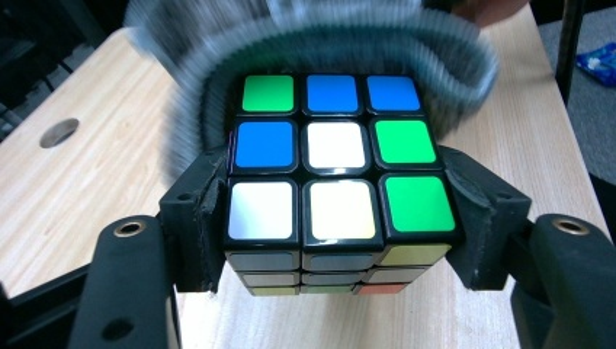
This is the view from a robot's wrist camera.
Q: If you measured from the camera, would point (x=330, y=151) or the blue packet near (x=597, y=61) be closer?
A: point (x=330, y=151)
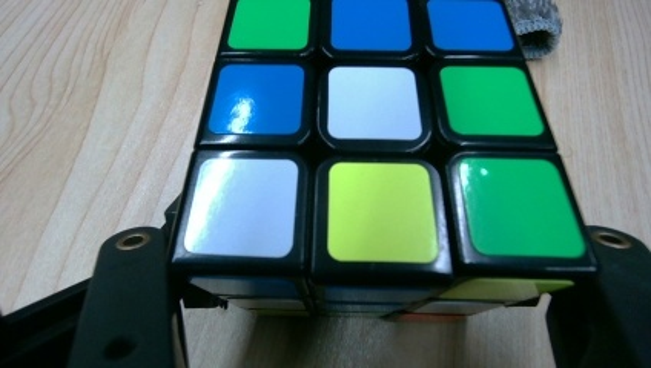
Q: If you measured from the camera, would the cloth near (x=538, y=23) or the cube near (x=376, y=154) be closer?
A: the cube
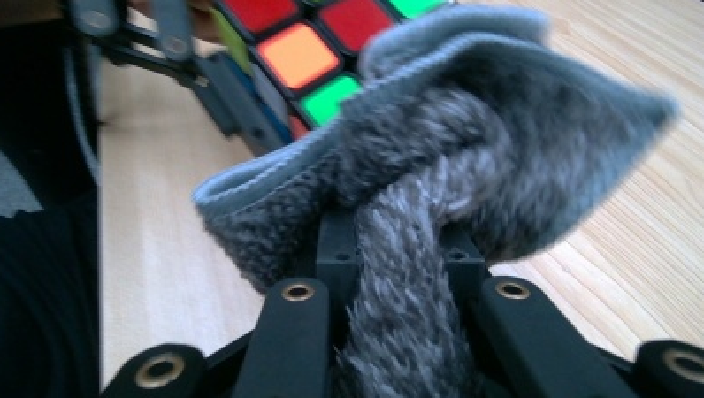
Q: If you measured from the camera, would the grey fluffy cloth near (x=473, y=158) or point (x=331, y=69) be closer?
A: the grey fluffy cloth near (x=473, y=158)
